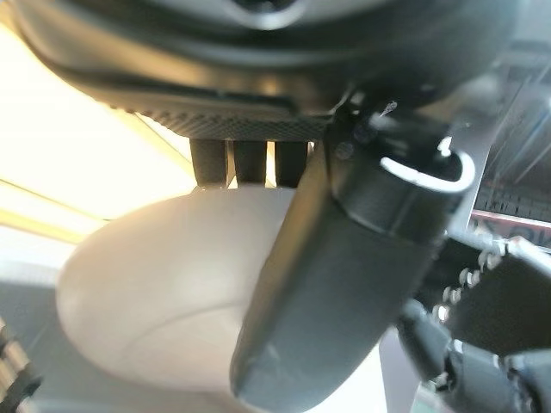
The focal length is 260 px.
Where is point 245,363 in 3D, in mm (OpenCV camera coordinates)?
(-13, 46, 85)

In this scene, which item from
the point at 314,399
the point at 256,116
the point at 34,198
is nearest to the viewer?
the point at 256,116

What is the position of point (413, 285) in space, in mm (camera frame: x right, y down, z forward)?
(32, 17, 68)

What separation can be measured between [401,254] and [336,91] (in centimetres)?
3.9

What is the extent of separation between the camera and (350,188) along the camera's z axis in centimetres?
5.7

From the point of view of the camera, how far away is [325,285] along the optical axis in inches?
2.64

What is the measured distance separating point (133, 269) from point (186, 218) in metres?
0.029

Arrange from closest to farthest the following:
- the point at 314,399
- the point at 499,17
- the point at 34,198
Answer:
the point at 499,17
the point at 314,399
the point at 34,198

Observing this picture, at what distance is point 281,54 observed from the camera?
0.052 meters

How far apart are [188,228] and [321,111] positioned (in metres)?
0.066

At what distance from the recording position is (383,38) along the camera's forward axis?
0.151ft

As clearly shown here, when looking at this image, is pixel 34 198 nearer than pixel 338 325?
No

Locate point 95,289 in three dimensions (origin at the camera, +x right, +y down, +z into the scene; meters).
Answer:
(-0.079, 0.029, 0.110)

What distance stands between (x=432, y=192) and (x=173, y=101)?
0.062 m

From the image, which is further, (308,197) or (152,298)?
(152,298)

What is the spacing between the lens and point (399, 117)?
56mm

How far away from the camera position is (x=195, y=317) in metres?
0.099

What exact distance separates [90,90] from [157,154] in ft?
2.459

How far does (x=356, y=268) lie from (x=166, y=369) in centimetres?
9.7

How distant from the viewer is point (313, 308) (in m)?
0.070

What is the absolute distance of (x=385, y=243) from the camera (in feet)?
0.198

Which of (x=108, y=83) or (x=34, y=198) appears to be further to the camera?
(x=34, y=198)

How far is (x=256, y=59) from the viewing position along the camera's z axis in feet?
0.173
